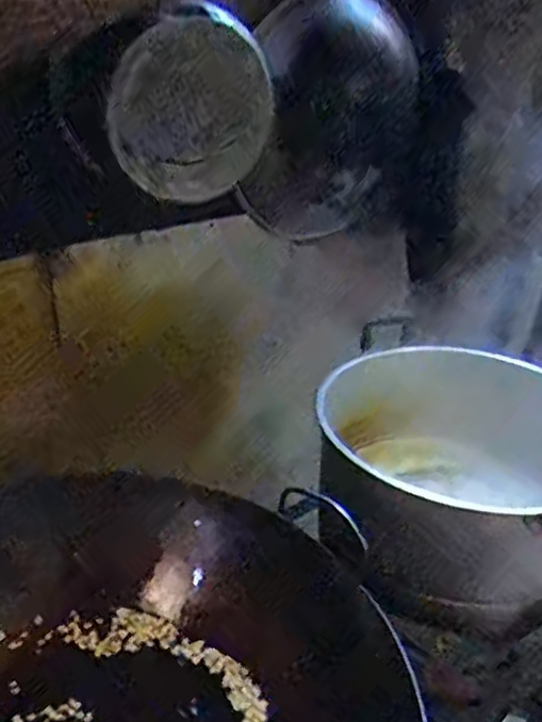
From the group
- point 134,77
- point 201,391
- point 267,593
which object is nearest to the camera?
point 134,77

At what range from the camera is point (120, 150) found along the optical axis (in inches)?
42.81

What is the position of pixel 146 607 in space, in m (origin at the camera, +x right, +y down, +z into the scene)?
(-0.203, 0.402, 1.143)

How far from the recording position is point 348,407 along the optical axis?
163.7 cm

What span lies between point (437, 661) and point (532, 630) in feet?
0.60

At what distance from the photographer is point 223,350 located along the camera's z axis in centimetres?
142.2

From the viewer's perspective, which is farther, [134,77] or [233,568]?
[233,568]

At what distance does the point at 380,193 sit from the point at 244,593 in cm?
76.0

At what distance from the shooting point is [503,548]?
136.3 cm

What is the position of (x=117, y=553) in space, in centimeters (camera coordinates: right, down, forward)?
(-25.1, 31.5, 115.4)

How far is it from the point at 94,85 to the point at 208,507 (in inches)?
26.28

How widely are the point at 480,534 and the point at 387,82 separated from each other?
0.86m

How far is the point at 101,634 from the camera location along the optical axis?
1118 mm

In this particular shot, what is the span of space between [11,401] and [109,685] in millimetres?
468

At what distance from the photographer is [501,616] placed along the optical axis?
115.9cm

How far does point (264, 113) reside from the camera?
3.544 ft

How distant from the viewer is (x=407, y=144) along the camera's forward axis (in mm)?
1157

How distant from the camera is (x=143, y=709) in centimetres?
100.6

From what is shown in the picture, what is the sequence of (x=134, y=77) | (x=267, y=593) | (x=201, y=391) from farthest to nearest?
(x=201, y=391) → (x=267, y=593) → (x=134, y=77)

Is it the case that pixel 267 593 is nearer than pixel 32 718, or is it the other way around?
pixel 32 718

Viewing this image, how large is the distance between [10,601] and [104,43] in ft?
2.78

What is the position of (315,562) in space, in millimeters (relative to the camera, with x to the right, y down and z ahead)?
(71, 322, 1118)

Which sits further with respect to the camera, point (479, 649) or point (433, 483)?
point (433, 483)
